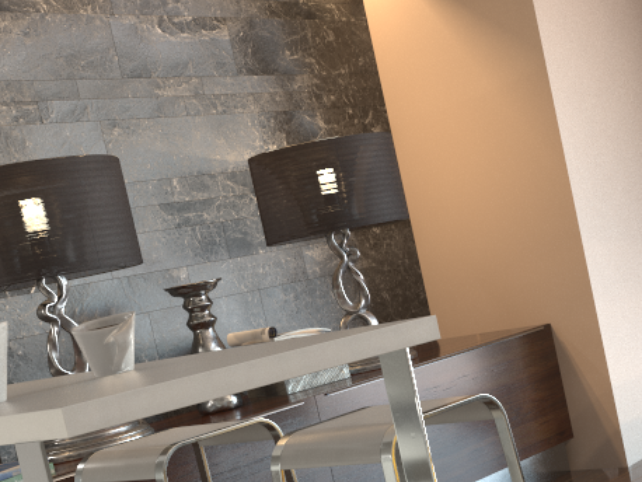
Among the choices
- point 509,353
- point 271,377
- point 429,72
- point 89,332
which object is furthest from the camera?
point 429,72

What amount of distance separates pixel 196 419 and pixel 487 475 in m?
1.23

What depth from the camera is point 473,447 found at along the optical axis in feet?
16.4

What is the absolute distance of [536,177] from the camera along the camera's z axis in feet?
17.8

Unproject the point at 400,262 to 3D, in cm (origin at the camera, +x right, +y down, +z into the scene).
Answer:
(37, 10, 592)

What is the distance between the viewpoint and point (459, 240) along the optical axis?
5.81 meters

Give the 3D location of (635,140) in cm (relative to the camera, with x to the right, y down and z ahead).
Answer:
(149, -49, 581)

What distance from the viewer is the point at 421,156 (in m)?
5.91

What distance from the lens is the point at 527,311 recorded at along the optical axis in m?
5.56

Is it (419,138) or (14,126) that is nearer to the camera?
(14,126)

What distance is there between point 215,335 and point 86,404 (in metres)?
2.98

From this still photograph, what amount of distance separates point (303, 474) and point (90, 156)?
1.28 m

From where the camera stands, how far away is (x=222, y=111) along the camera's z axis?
17.6 ft

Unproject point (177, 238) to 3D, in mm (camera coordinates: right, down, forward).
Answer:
(-547, -4, 5108)

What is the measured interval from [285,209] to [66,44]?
982 millimetres

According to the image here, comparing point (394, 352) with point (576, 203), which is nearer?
point (394, 352)

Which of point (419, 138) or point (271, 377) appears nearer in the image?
point (271, 377)

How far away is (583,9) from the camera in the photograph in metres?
5.65

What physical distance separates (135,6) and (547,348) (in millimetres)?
2200

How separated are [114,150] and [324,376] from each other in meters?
1.16

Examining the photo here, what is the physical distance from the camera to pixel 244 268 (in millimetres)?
5299

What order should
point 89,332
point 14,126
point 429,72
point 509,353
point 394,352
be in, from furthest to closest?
point 429,72
point 509,353
point 14,126
point 89,332
point 394,352

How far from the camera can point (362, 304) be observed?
205 inches
